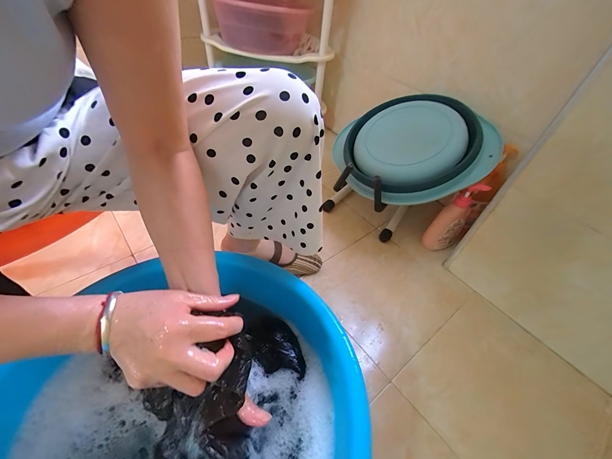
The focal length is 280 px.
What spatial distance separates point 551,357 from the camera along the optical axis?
23.97 inches

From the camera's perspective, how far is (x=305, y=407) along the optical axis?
0.43 metres

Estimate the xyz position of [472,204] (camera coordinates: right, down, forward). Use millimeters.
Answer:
(448, -68, 754)

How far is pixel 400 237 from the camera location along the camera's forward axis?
2.722ft

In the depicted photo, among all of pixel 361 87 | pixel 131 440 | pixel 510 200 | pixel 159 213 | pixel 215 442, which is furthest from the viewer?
pixel 361 87

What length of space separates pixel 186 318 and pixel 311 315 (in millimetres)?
237

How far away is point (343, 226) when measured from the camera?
83.5cm

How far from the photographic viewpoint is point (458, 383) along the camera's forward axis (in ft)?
1.85

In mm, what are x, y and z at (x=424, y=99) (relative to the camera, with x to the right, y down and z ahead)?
(330, -362, 779)

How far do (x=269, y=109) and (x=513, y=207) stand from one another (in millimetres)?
553

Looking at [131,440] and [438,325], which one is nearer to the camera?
[131,440]

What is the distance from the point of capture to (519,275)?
63.7cm

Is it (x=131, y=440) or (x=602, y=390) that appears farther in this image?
(x=602, y=390)

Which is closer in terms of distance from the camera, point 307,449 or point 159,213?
point 159,213

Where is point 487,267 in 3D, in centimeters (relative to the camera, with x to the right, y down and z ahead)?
(44.7, 9.3, 68.9)

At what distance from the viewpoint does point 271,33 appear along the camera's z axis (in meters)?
0.86

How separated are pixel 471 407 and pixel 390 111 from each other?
0.73 meters

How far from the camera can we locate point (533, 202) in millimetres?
543

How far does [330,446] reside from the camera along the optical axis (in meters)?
0.39

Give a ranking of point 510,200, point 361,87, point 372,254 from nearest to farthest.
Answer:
point 510,200
point 372,254
point 361,87

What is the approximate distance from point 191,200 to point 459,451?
0.60m

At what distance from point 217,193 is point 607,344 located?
77.9 centimetres

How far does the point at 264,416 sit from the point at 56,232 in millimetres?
406
